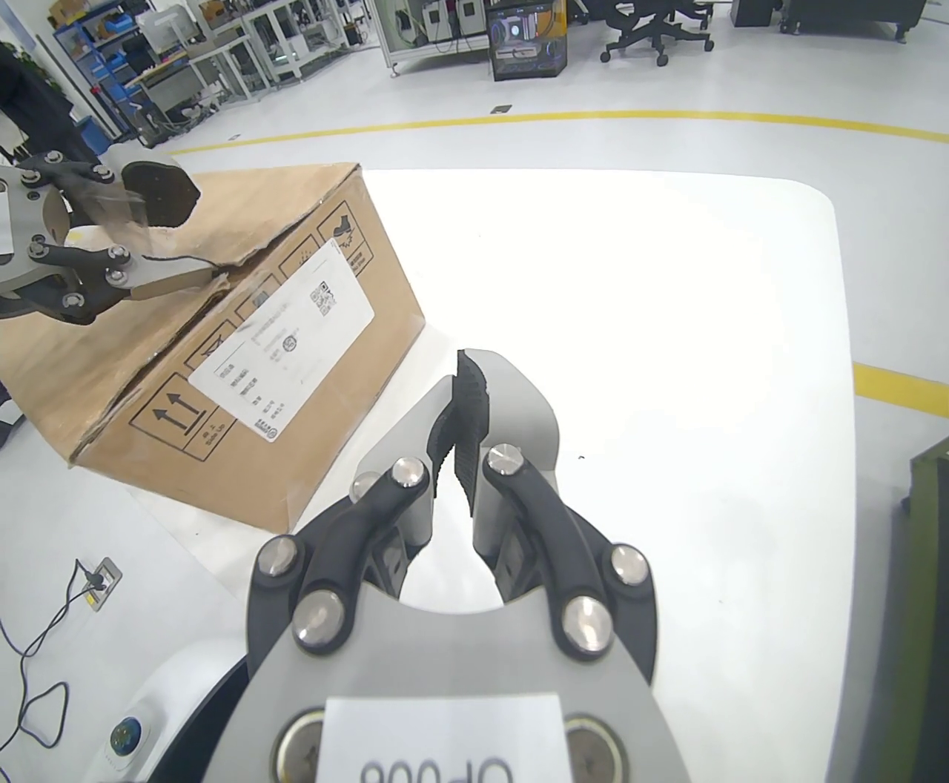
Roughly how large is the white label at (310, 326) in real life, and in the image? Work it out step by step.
Actual span ≈ 12.7 cm
Edges: (228, 412), (356, 280)
Span in the image = √((356 - 228)² + (412 - 280)²) = 184 px
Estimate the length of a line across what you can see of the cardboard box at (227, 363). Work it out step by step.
Actual span ≈ 23.5 cm
Edges: (87, 467), (390, 243)
Span in the image = √((390 - 87)² + (467 - 243)²) = 377 px
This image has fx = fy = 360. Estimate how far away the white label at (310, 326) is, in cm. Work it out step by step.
Distance = focal length · actual span / span in the image = 360 · 12.7 / 184 = 24.8 cm
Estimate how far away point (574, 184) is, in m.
0.455
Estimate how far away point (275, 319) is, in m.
0.222
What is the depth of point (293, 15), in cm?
361.3
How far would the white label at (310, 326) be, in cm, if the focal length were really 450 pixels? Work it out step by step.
Distance = focal length · actual span / span in the image = 450 · 12.7 / 184 = 31.1 cm
